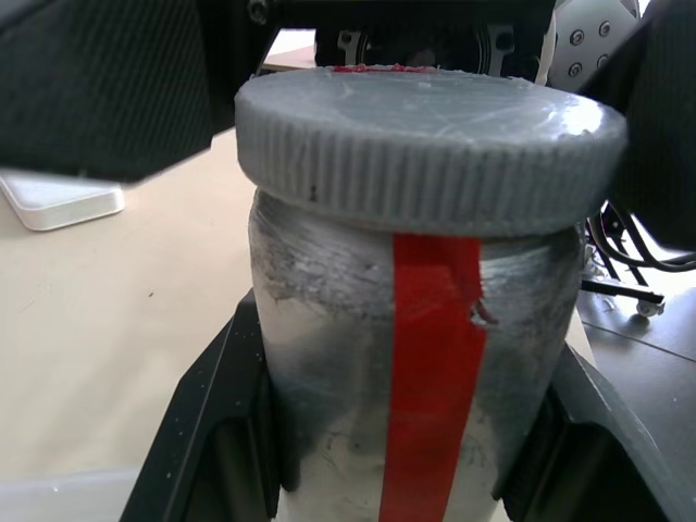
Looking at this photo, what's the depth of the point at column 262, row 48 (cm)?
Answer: 8.3
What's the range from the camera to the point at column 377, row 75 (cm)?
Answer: 7.2
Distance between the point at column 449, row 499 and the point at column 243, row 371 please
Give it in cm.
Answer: 3.6
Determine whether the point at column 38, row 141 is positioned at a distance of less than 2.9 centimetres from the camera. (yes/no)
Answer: No.
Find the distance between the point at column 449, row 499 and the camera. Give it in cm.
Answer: 6.2
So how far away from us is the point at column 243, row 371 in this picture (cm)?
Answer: 6.3
